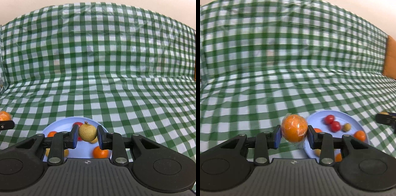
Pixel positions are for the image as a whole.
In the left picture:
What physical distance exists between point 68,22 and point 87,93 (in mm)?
391

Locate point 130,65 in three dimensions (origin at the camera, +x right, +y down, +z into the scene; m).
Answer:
(0.191, -0.189, 0.617)

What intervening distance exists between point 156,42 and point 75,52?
48.9cm

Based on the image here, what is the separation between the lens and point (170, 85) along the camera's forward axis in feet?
1.866

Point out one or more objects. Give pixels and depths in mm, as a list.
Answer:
- small tan fruit (87, 132): 122 mm
- plate (59, 123): 322 mm

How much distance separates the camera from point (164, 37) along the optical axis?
22.00 inches

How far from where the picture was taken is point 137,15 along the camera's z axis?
0.505 m

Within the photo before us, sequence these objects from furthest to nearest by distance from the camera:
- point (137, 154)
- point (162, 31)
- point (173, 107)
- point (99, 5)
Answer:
point (162, 31), point (99, 5), point (173, 107), point (137, 154)

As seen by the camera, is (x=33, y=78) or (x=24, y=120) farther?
(x=33, y=78)

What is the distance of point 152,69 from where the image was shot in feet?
2.066

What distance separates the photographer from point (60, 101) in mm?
431

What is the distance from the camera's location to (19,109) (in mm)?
384

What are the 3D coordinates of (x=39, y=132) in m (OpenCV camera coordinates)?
(-0.183, 0.109, 0.312)

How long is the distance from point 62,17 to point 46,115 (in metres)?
0.503

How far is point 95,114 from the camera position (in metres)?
0.384

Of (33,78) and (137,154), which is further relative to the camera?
(33,78)

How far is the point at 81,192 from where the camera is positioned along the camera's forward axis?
34mm

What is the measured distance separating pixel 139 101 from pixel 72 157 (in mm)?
327
